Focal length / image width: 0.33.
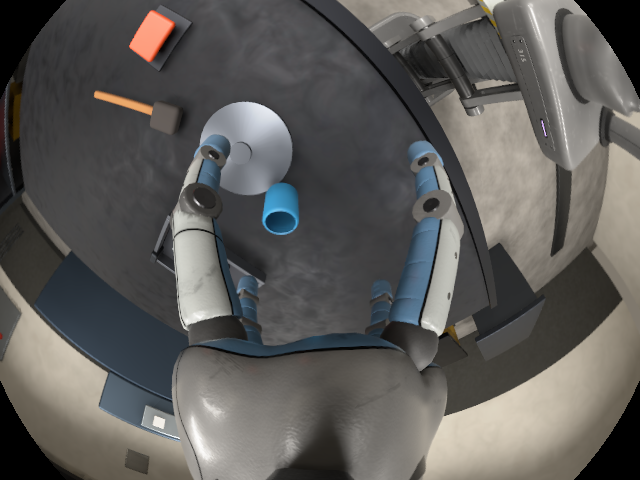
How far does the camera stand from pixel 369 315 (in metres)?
0.614

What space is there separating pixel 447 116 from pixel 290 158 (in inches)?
46.69

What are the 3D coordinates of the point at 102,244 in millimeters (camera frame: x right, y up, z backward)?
(-750, -16, -447)

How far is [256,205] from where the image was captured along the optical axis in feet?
1.225

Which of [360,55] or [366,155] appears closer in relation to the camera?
[360,55]

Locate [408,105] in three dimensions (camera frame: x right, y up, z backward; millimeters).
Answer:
(127, 193, -241)

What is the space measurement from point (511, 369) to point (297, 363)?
4.202m

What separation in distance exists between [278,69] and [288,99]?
0.050 m

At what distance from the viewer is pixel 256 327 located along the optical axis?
0.115 meters

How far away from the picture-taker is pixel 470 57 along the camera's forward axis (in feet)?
0.835

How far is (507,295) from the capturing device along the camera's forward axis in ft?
4.046

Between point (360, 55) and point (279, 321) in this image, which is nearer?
point (360, 55)

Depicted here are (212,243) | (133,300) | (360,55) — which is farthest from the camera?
(133,300)

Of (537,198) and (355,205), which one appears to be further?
(537,198)

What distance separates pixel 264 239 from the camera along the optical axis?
42.5cm

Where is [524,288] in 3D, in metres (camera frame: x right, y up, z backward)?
(1.704, -0.404, -1.129)

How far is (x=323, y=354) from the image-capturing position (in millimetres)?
31

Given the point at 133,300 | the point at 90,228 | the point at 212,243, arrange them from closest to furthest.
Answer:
the point at 212,243, the point at 90,228, the point at 133,300

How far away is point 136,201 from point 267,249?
347 mm

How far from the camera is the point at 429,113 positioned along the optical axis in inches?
9.61

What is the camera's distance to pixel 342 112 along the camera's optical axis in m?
0.270

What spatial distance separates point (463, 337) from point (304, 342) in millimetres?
4351

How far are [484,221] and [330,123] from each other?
1.775 metres
